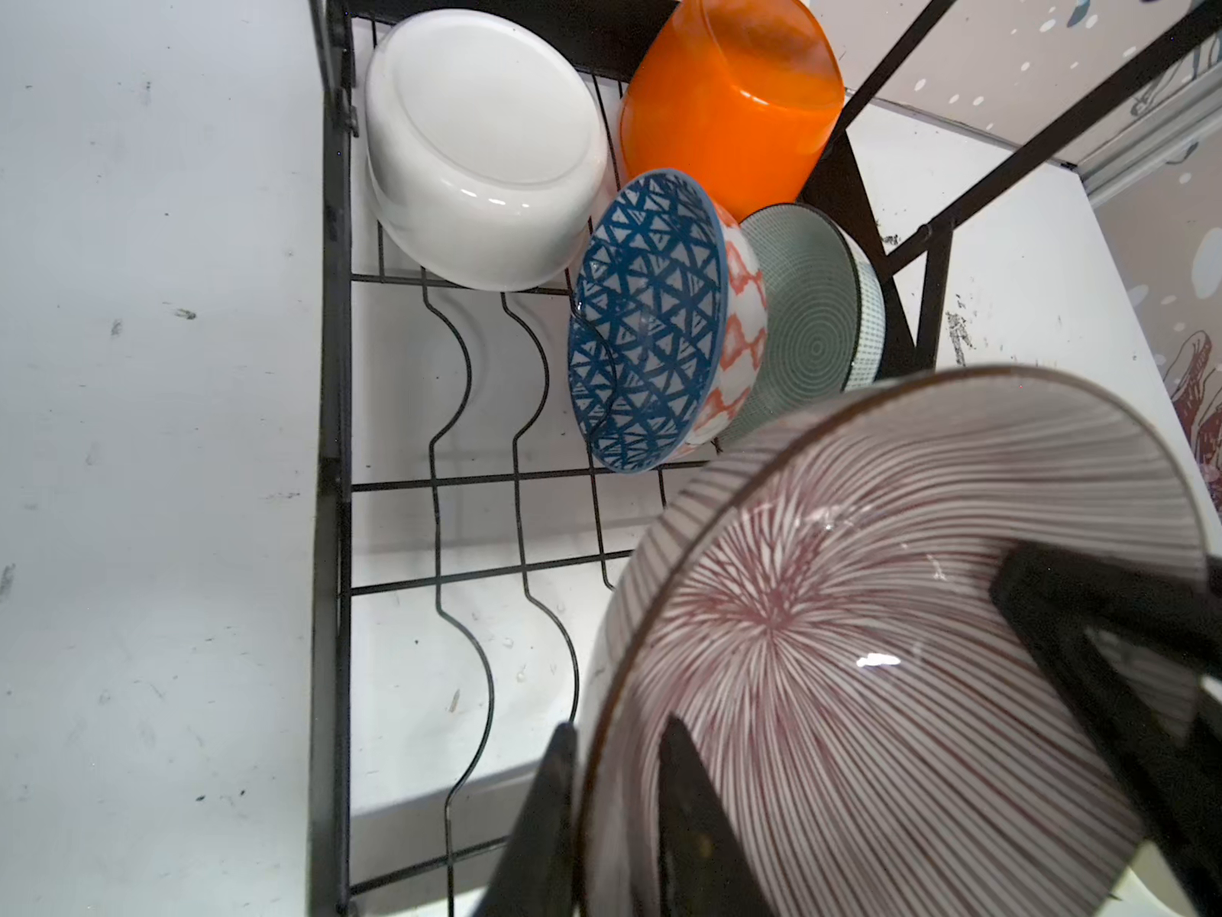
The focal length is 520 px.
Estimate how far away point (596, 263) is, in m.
0.255
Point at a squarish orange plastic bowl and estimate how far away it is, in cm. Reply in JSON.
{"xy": [727, 104], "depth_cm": 24.5}
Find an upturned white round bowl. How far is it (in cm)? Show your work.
Position in the image: (480, 134)
Edges: (366, 165), (606, 133)
Span in pixels = sqrt((606 - 366)^2 + (165 - 133)^2) = 242 px
Physical span: about 10.4 cm
Depth = focal length * physical span / span in pixels = 520 * 10.4 / 242 = 22.3 cm
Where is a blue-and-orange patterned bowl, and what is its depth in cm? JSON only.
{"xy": [648, 318], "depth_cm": 27.0}
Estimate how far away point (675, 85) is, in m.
0.260
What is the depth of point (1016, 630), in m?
0.109
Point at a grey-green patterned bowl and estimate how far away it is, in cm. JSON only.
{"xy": [807, 318], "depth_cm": 23.2}
